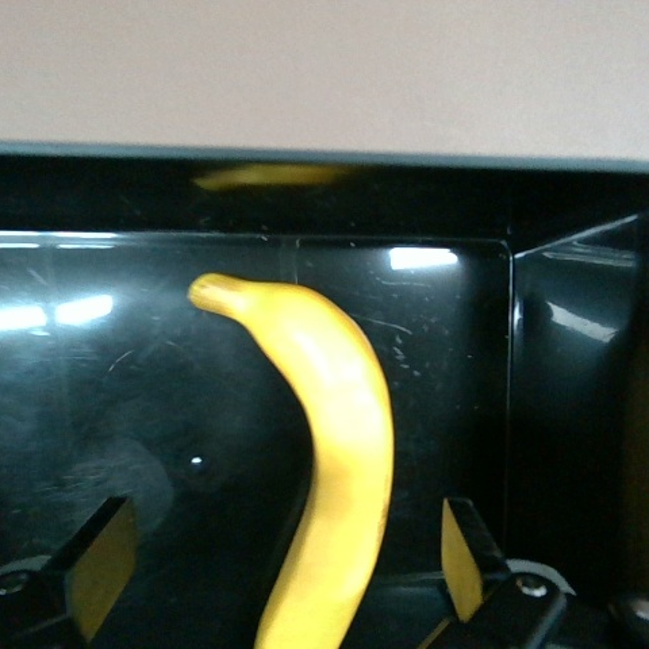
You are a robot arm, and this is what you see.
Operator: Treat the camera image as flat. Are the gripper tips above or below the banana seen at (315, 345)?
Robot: below
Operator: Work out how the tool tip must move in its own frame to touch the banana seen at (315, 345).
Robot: right: 0.8 centimeters, up: 5.2 centimeters, forward: 5.4 centimeters
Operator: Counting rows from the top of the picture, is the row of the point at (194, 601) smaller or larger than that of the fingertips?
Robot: larger
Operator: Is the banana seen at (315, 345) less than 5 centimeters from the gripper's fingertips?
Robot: nope
